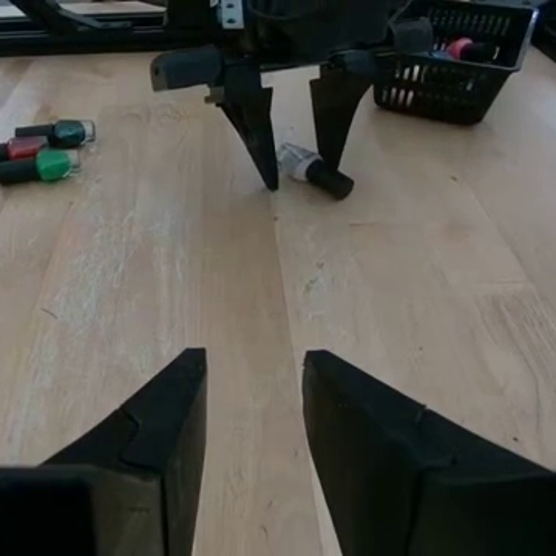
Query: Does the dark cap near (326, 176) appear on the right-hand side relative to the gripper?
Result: Yes
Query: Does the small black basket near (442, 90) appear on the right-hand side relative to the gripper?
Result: Yes
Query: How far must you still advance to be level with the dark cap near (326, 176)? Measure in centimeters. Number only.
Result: 25.1
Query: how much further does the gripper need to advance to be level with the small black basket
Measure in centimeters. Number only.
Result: 32.2
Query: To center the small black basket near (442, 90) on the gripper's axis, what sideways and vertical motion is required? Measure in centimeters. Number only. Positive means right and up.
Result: (17.5, 5.9)
